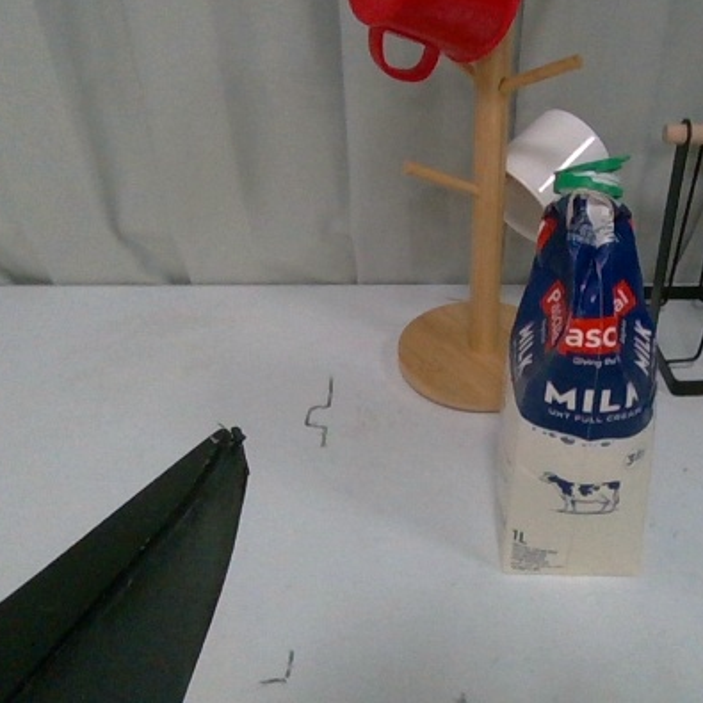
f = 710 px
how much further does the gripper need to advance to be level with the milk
About 16.3 centimetres
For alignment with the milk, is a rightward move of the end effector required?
Yes
